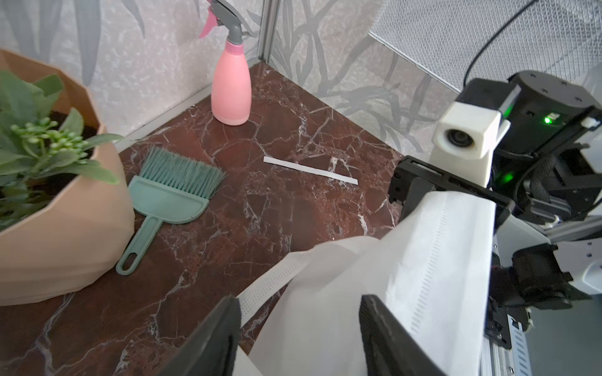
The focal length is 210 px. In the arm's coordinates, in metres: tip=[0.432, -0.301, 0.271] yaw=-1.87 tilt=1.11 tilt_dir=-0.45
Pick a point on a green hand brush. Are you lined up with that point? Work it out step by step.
Green hand brush: at (171, 192)
Where the gripper would land if lowered straight down: (247, 335)
Offset right in the picture ≈ -0.151 m
Offset up in the picture ≈ 0.184 m
Picture right, in the arm's axes = (cos(yaw), sin(yaw)) = (cos(-1.87), sin(-1.87)) = (-0.295, -0.956)
Picture up, in the arm's axes = (-sin(yaw), cos(yaw)) = (0.956, -0.295)
Move = offset right · picture right + offset up · picture up = -0.151 · (-0.295, -0.956) + 0.184 · (0.956, -0.295) = (0.220, 0.090) m
New position = tip + move = (0.432, -0.301) + (0.220, 0.090) = (0.652, -0.211) m
Distance to move = √(0.220² + 0.090²) = 0.238 m
Lined up (within 0.02 m)? 0.238 ≥ 0.02, so no
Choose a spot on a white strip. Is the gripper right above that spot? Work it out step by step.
White strip: at (309, 169)
Where the gripper would land if lowered straight down: (247, 335)
Offset right in the picture ≈ 0.098 m
Offset up in the picture ≈ 0.298 m
Picture right, in the arm's axes = (cos(yaw), sin(yaw)) = (cos(-1.87), sin(-1.87)) = (-0.295, -0.956)
Picture up, in the arm's axes = (-sin(yaw), cos(yaw)) = (0.956, -0.295)
Move = offset right · picture right + offset up · picture up = 0.098 · (-0.295, -0.956) + 0.298 · (0.956, -0.295) = (0.256, -0.182) m
New position = tip + move = (0.432, -0.301) + (0.256, -0.182) = (0.688, -0.483) m
Distance to move = √(0.256² + (-0.182)²) = 0.314 m
Lined up (within 0.02 m)? 0.314 ≥ 0.02, so no
